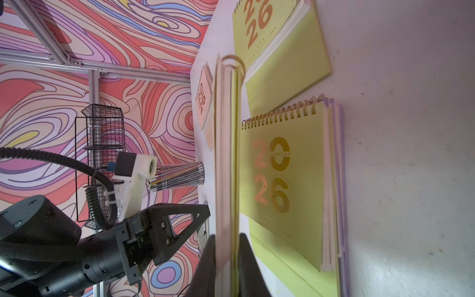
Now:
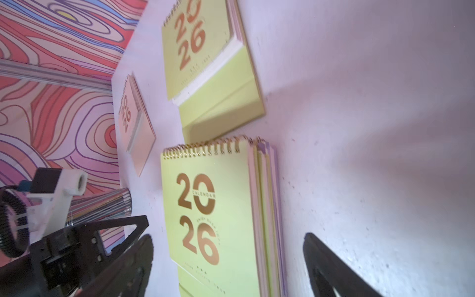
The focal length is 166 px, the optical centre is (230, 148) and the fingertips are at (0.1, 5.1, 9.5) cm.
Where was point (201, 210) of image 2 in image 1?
[276, 168]
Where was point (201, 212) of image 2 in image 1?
[276, 169]
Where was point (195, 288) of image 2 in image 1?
[263, 235]
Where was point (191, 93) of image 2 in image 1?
[258, 67]
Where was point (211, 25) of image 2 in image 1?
out of view
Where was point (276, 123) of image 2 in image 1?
[343, 81]
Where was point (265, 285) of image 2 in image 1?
[329, 228]
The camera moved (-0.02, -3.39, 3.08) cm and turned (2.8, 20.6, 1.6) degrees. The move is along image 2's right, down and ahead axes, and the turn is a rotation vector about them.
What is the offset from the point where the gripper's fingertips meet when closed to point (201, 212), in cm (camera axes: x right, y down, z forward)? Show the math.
In image 1: (276, 169)
Lens distortion: small, but non-square pixels can throw off triangulation
Depth by eye ~ 17.4 cm
Right of the camera ~ -3.0 cm
Down from the camera ~ 6.2 cm
Offset = (right, down, depth) - fingertips = (-3.0, 6.2, 17.4) - (0.1, 5.1, 9.5) = (-3.1, 1.1, 7.9) cm
Between the fingers? no
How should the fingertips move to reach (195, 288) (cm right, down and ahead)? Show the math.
In image 1: (263, 235)
Lens distortion: small
Corrected for the turn = (263, 235) rotated by (-2.8, -20.6, -1.6) degrees = (205, 245)
Disparity in y = 245 - 288 = -43 px
Pixels from centre = 245 - 148 = 97 px
Depth = (focal length * move down - pixels from centre * move ahead) / disparity = (166 * (-3.39) - 97 * 3.08) / (-43) = (-562.74 - 298.76) / (-43) = -861.5 / (-43) = 20.0 cm
Right of the camera ~ -4.1 cm
Down from the camera ~ 15.7 cm
Offset = (right, down, depth) - fingertips = (-4.1, 15.7, 20.0) - (0.1, 5.1, 9.5) = (-4.2, 10.6, 10.5) cm
Between the fingers? no
